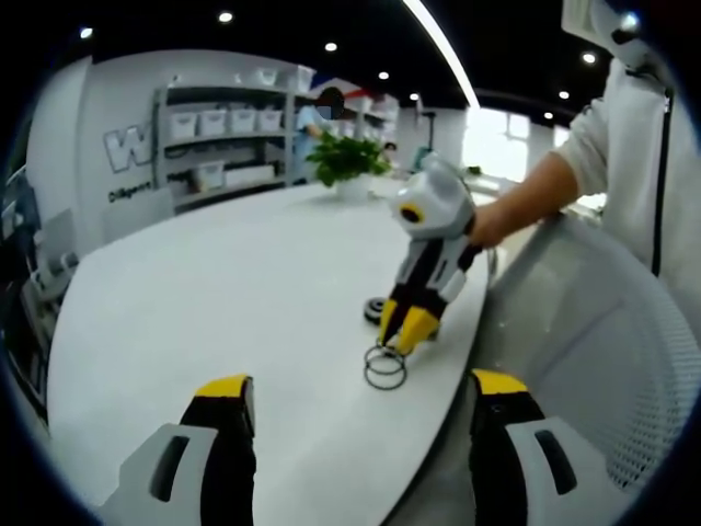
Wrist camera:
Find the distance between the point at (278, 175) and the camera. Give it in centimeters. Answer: About 269.1 cm.
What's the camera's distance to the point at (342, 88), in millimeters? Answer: About 3172 mm.
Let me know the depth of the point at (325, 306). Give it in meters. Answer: About 0.325 m.
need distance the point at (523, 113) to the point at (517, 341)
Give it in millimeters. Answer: About 5667 mm.
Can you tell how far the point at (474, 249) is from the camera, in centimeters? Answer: About 23.7 cm.
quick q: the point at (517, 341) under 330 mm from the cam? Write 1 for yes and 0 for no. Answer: 1
